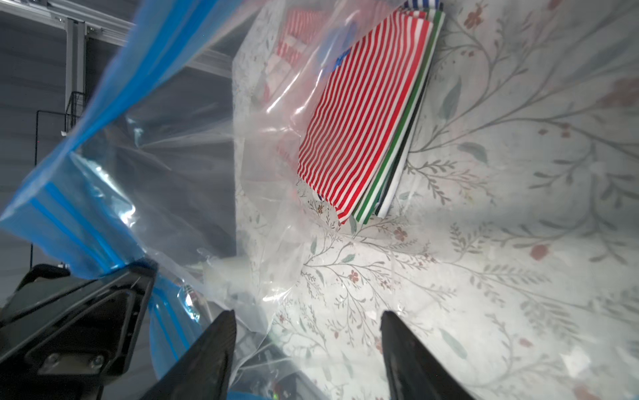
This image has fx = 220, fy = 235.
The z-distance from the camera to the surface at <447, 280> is 0.20m.
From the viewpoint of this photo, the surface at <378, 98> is 0.23m away.
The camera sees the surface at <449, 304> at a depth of 0.20m.
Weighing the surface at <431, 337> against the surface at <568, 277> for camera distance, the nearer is the surface at <568, 277>.
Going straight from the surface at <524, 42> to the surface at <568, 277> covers 0.15m.
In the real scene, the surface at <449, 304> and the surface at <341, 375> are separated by 0.20m, point to point.
